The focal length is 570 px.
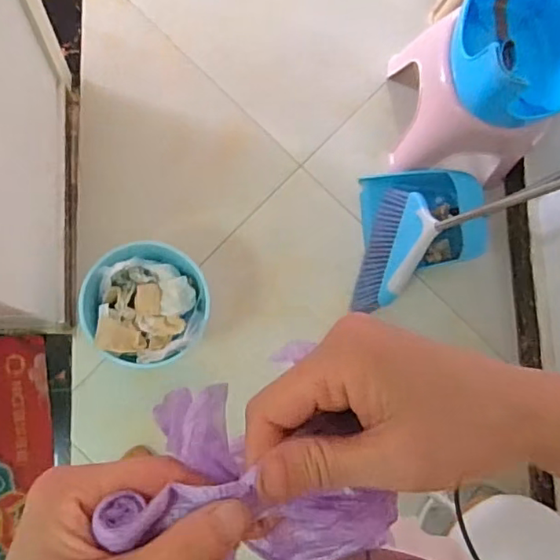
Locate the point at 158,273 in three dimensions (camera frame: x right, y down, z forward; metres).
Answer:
(-0.226, -0.012, 1.055)

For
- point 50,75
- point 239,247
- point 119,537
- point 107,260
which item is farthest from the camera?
point 239,247

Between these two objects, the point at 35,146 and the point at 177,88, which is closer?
the point at 35,146

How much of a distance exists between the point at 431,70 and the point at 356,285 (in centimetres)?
48.2

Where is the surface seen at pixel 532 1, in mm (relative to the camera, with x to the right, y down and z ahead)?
(474, -522, 1103)

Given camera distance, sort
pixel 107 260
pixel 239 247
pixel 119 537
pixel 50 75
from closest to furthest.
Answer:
pixel 119 537 → pixel 107 260 → pixel 50 75 → pixel 239 247

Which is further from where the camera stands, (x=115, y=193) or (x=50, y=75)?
(x=115, y=193)

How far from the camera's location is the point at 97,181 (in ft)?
4.21

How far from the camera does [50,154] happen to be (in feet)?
3.71

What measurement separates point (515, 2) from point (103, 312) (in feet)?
3.19

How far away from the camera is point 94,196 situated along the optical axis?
1.28m

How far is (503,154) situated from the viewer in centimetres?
127.8

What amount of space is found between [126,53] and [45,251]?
0.54 meters

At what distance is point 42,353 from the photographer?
118.6 centimetres

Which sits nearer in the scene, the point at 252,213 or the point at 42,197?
the point at 42,197

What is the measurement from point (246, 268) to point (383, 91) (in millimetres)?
528

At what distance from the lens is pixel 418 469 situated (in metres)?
0.20

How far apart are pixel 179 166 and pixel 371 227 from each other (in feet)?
1.52

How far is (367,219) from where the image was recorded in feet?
4.33

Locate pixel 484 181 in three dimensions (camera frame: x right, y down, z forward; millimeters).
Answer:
(471, -226, 1344)

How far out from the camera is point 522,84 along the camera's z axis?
98.9 centimetres

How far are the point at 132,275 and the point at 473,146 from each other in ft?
2.57

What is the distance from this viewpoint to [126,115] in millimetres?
1319
